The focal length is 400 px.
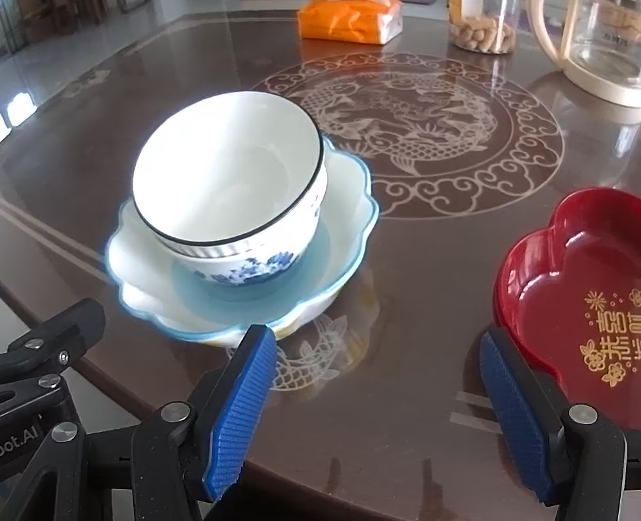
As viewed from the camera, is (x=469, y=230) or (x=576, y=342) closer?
(x=576, y=342)

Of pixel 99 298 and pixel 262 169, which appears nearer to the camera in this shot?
pixel 262 169

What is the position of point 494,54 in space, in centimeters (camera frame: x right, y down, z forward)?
(24.6, -29.7, 48.6)

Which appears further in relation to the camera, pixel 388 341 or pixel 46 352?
pixel 388 341

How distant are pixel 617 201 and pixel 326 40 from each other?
50.0cm

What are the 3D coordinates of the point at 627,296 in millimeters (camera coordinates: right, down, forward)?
(189, 27, 197)

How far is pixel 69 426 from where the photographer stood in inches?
2.92

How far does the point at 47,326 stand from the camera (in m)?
0.12

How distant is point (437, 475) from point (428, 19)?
699mm

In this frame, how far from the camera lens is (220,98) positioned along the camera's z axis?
0.24 metres

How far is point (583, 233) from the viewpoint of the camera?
22.2 centimetres

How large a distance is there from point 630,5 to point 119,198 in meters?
0.61

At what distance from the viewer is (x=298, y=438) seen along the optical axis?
203 millimetres

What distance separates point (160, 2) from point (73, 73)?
160.7 cm

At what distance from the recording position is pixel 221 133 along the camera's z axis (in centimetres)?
24.8

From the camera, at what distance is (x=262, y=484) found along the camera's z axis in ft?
0.64

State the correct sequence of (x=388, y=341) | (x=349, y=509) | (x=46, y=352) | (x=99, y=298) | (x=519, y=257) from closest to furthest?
(x=46, y=352)
(x=349, y=509)
(x=519, y=257)
(x=388, y=341)
(x=99, y=298)

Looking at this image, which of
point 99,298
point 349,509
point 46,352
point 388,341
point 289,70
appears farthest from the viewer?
point 289,70

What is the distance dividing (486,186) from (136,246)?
274mm

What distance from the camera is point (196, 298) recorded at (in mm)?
258

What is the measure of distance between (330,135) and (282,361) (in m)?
0.23

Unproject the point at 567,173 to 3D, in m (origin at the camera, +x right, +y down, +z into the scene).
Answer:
(0.223, -0.077, 0.309)

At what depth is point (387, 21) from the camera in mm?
500
